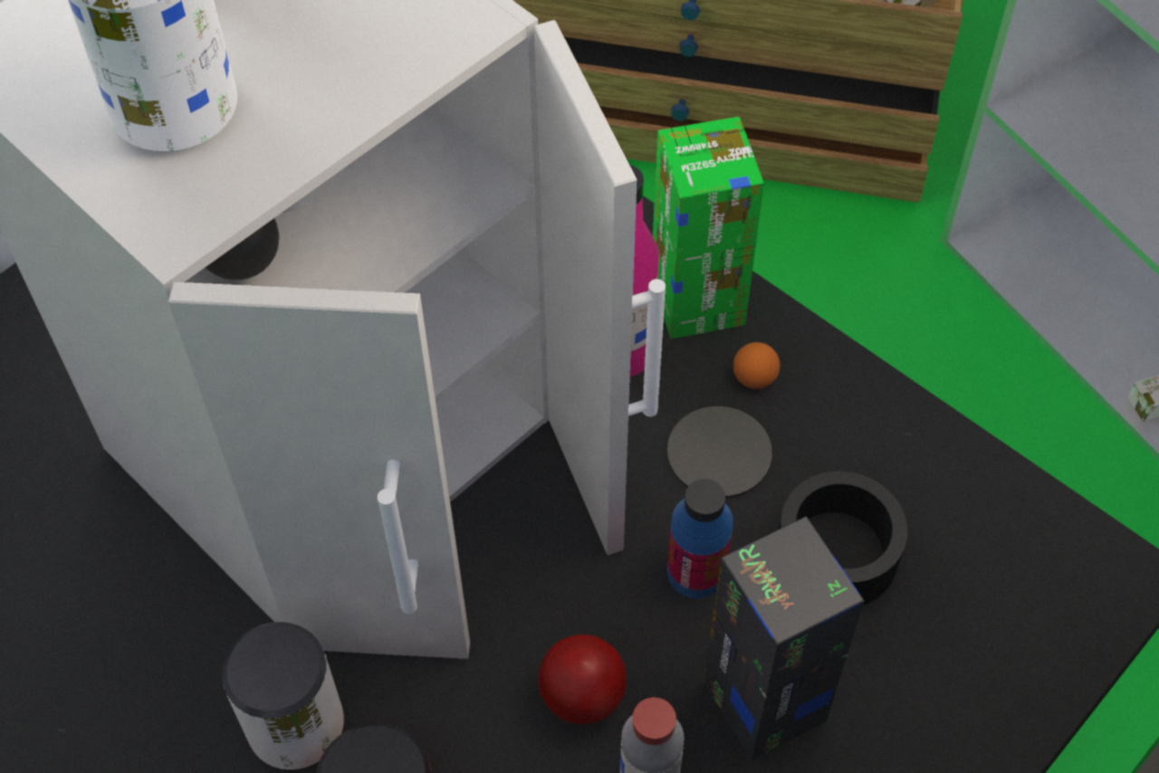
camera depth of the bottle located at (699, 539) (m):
1.3
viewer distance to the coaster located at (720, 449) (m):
1.4
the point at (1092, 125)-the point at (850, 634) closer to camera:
point at (850, 634)
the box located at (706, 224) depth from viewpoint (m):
1.4
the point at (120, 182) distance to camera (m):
1.0
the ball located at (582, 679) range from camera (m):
1.2
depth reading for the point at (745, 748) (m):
1.3
